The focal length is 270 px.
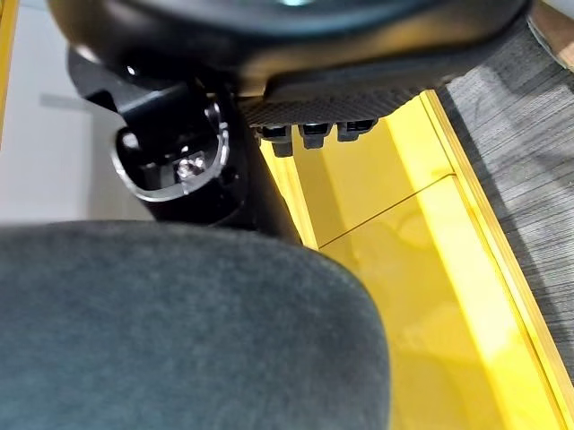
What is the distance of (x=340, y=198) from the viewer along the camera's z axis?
2.251ft

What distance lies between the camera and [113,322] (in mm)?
32

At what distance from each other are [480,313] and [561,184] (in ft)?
1.034

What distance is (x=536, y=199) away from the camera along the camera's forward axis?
543 millimetres

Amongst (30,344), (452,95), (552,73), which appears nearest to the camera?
(30,344)

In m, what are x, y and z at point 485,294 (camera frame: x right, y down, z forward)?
(0.314, 0.110, 0.425)

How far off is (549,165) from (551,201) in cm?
7.0

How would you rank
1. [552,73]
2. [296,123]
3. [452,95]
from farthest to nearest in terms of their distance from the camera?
[452,95] > [552,73] > [296,123]

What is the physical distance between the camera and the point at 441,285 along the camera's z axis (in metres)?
0.482

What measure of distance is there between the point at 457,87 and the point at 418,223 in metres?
0.403

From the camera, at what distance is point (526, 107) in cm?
54.9

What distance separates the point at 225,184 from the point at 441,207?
0.518 meters

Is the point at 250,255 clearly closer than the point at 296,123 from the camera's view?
Yes

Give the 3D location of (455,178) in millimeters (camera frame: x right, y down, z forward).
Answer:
(290, -78, 464)

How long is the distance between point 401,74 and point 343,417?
6.5 cm

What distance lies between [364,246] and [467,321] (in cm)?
23.9

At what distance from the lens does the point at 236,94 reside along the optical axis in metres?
0.058

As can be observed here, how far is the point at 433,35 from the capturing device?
0.047 meters

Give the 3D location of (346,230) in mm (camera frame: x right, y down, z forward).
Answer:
(151, 16, 671)

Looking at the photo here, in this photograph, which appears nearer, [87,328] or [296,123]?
[87,328]

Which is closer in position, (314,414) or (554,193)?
(314,414)

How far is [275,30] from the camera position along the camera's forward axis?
0.147ft

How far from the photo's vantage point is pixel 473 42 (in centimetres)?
4.9
